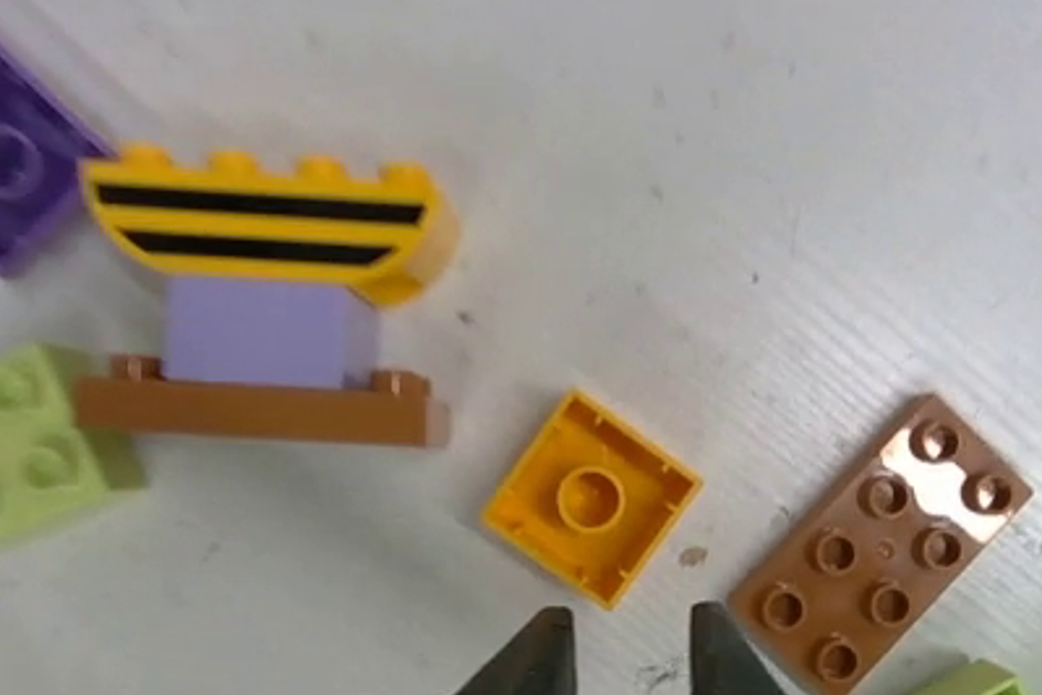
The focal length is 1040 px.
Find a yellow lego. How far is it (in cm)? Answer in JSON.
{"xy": [591, 500], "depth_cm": 20.6}
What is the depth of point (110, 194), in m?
0.182
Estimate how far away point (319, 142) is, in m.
0.215
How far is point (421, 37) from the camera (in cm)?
21.6
